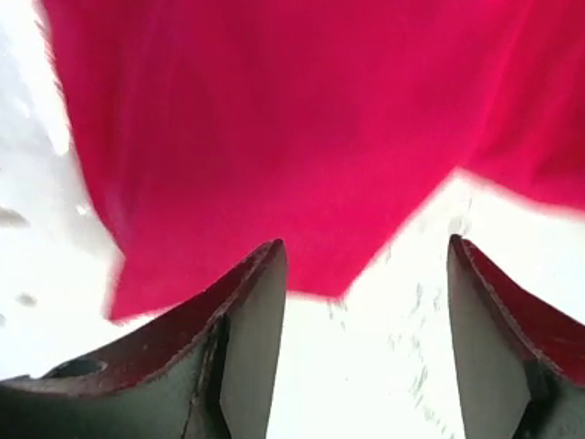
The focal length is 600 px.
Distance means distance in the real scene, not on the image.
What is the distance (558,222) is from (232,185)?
15.6cm

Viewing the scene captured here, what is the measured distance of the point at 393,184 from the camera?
7.79 inches

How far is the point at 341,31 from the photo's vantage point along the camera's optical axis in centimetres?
16.4

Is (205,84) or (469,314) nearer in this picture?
(469,314)

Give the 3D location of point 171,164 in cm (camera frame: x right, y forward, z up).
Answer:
(-3.4, 17.8, 1.6)

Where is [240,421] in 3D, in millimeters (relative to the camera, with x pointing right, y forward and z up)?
(-8, 102, -33)

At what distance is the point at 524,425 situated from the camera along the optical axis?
74 millimetres

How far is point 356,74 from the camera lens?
0.172m

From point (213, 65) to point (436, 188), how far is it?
0.286ft

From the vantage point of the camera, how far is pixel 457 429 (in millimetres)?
322

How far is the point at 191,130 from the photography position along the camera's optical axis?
0.173m

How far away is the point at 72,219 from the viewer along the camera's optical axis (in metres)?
0.206

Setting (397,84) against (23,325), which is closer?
(397,84)

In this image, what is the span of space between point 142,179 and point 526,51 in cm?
12.6

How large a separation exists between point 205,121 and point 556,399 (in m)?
0.131

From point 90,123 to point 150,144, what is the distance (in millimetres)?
26

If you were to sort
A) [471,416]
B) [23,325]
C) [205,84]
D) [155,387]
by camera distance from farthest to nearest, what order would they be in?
[23,325], [205,84], [471,416], [155,387]

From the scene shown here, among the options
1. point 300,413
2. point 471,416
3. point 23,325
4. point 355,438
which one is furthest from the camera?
point 355,438

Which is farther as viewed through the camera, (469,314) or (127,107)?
(127,107)

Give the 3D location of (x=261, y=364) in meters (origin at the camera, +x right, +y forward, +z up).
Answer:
(-0.006, 0.120, -0.028)

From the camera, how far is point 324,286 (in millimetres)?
234

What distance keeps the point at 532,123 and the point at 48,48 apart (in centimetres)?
15.1

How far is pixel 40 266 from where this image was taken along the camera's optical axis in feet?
0.697
